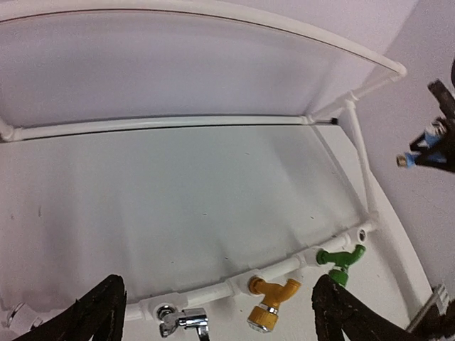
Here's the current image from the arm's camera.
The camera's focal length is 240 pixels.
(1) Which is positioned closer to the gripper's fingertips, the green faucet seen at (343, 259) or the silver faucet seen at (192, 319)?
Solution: silver faucet
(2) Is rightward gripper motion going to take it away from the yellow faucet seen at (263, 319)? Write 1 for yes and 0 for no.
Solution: 0
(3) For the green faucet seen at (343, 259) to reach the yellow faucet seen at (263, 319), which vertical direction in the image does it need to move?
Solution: down
